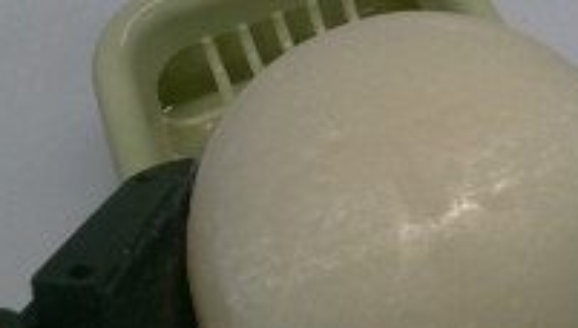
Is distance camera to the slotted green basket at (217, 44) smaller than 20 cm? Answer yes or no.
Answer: Yes
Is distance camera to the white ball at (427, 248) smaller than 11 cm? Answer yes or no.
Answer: Yes
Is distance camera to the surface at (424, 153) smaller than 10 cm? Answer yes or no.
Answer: Yes
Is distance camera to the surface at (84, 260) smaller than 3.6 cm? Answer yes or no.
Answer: No
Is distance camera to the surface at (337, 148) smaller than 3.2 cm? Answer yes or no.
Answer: No
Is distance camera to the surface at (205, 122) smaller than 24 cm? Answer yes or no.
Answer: Yes
